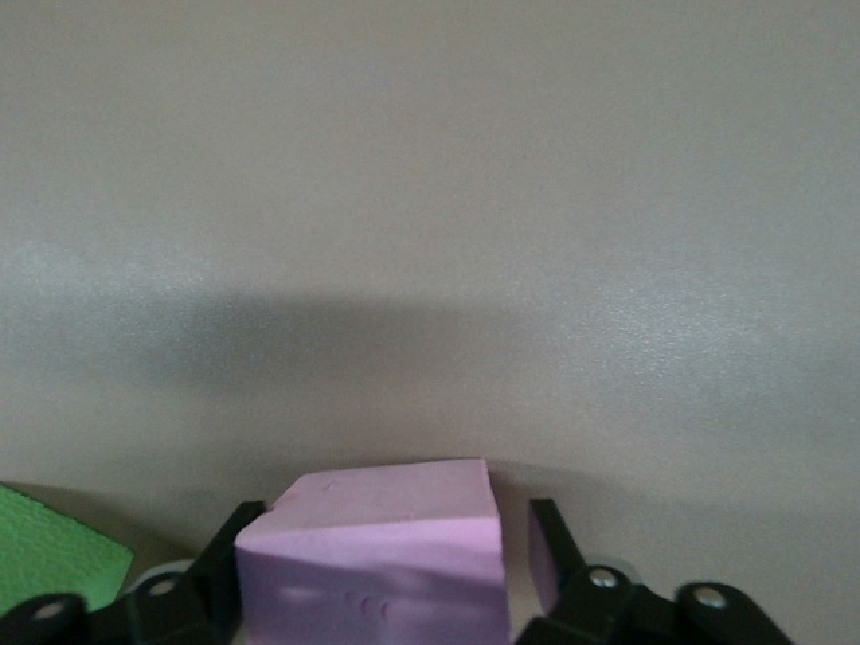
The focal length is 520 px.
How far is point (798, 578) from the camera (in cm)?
17.2
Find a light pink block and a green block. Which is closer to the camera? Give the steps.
Light pink block: at (366, 556), depth ~ 11.9 cm
Green block: at (51, 554), depth ~ 16.6 cm
Compare the depths: 11.9 < 16.6
Closer to the camera: light pink block
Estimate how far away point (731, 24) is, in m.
0.176
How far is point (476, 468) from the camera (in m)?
0.164
